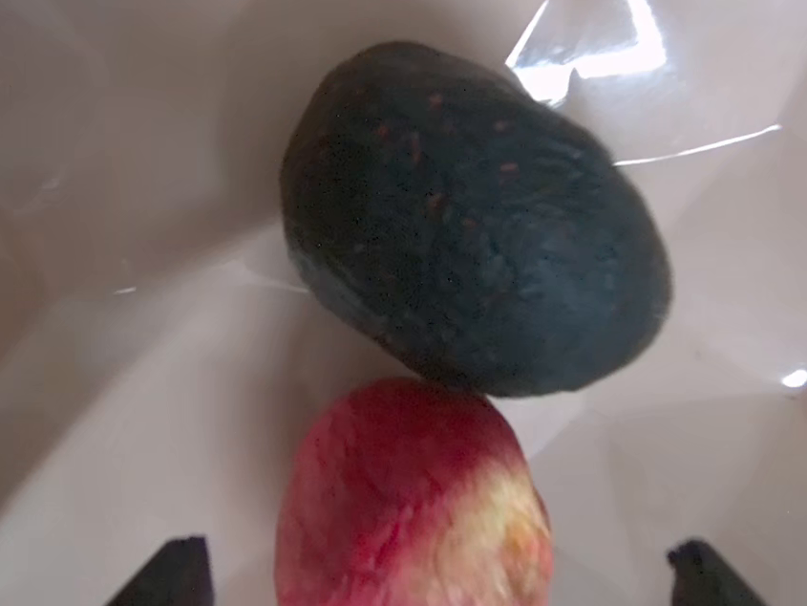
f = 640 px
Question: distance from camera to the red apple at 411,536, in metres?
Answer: 0.109m

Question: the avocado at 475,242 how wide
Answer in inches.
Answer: 1.9in

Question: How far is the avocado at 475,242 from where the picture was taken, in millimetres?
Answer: 104mm

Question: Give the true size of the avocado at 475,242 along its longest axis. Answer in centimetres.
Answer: 7.8cm

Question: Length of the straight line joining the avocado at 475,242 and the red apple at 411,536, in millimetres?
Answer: 48mm

